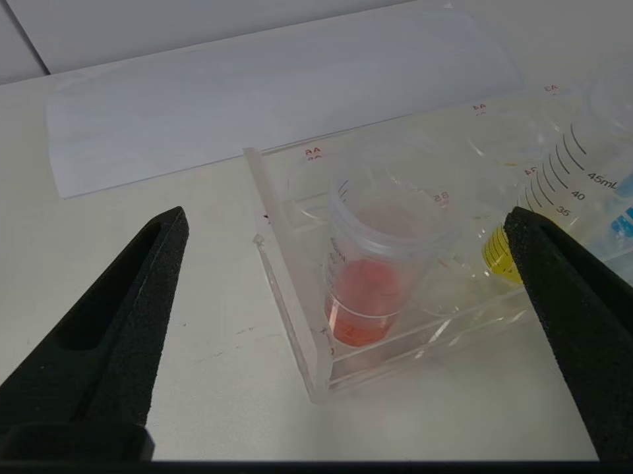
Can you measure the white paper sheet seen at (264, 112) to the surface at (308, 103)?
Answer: My estimate is 2.9 cm.
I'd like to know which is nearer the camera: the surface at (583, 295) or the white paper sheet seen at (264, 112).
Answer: The surface at (583, 295), I think.
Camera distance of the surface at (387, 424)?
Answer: The surface at (387, 424) sits about 18.0 cm away.
